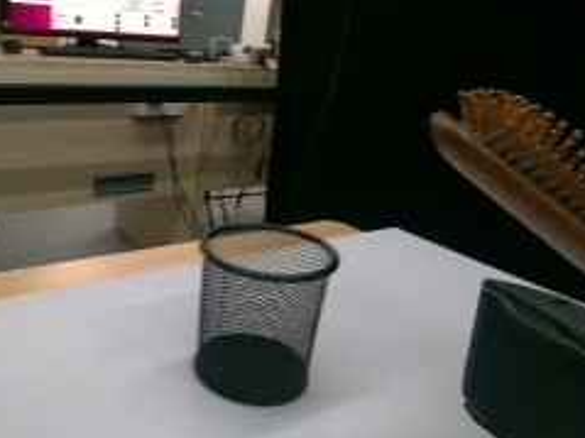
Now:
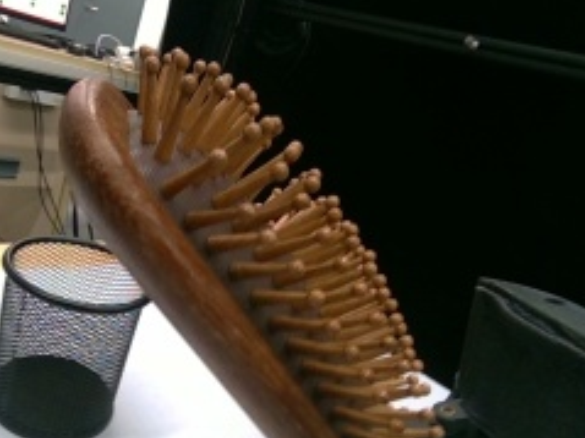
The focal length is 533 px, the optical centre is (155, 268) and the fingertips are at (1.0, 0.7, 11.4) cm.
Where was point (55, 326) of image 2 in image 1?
[254, 299]
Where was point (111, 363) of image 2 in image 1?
[304, 329]
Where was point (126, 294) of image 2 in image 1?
[315, 264]
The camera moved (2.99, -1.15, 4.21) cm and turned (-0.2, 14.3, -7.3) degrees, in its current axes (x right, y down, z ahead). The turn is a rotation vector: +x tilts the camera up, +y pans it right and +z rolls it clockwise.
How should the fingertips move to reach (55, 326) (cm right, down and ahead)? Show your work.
Same point in image 1: (254, 299)
Lens distortion: small
Corrected for the turn = (254, 299) rotated by (0.2, -14.3, 7.3) degrees = (116, 300)
Disparity in x = 116 − 55 = 61 px
Pixels from centre = 116 − 155 = -39 px
Depth = (focal length × move right − pixels from centre × move ahead) / disparity = (533 × 2.99 − (-39) × 4.21) / 61 = (1593.67 − (-164.19)) / 61 = 1757.86 / 61 = 28.8 cm
Right of the camera = (x − centre x) × depth / focal length = (55 − 155) × 28.8 / 533 = -5.4 cm
Down from the camera = (y − centre y) × depth / focal length = (326 − 268) × 28.8 / 533 = 3.1 cm
Offset = (right, down, depth) − fingertips = (-5.4, 3.1, 28.8) − (1.0, 0.7, 11.4) = (-6.4, 2.4, 17.4) cm
Between the fingers? no
